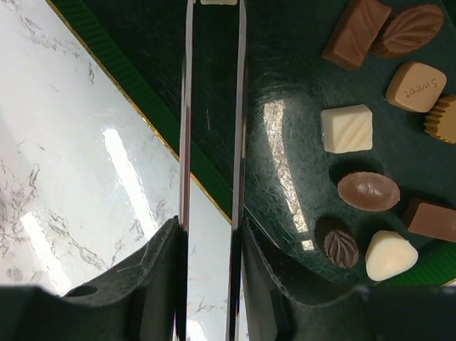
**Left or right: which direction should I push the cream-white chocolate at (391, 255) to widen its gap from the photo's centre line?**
right

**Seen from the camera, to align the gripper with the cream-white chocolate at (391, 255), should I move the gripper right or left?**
right

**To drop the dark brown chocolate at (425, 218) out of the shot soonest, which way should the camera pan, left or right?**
left

